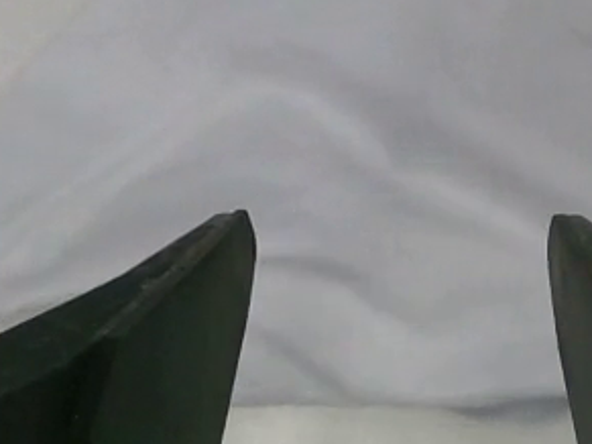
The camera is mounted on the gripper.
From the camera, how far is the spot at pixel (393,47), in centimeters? 34.6 cm
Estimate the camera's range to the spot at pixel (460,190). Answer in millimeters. 346 mm
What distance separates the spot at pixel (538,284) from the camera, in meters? 0.344 m
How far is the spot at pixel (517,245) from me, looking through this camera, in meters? 0.344 m
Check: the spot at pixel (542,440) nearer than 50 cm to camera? Yes
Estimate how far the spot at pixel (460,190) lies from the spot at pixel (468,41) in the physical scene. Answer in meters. 0.066 m
